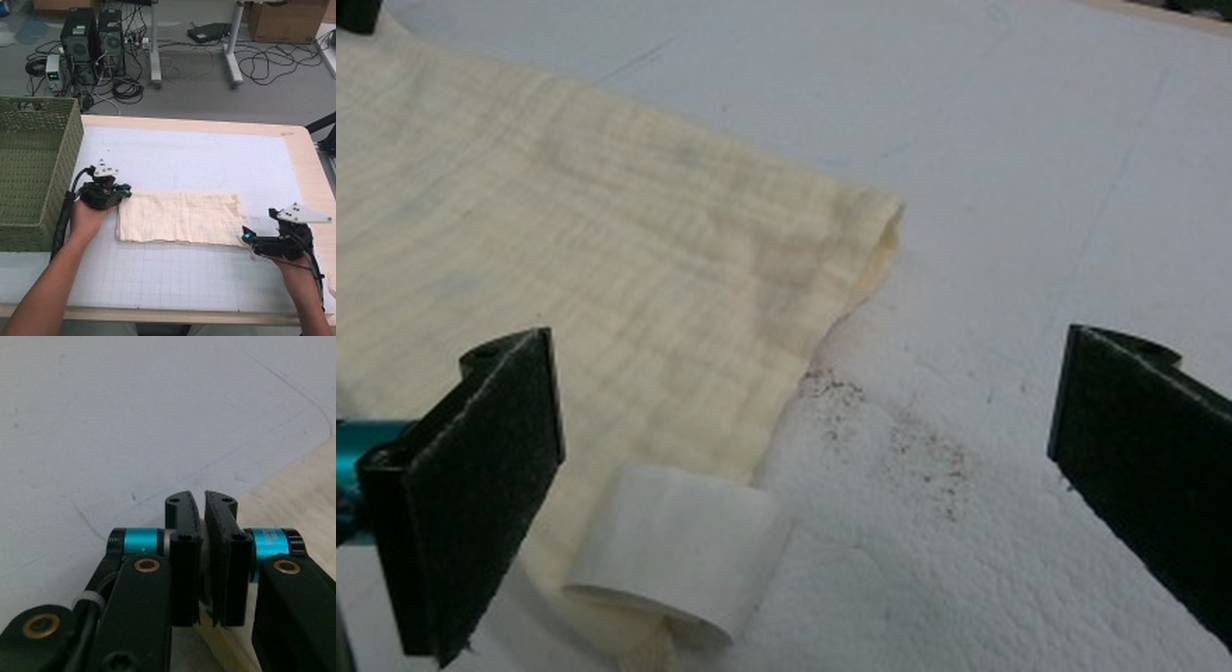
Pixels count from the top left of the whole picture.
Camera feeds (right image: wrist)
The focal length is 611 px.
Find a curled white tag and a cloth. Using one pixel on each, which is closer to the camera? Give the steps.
Curled white tag: at (672, 569), depth ≈ 11.7 cm
Cloth: at (572, 236), depth ≈ 19.5 cm
Compare the depths: 11.7 < 19.5
Closer: curled white tag
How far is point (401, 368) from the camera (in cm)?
16.3
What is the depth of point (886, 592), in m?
0.128
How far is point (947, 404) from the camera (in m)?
0.158
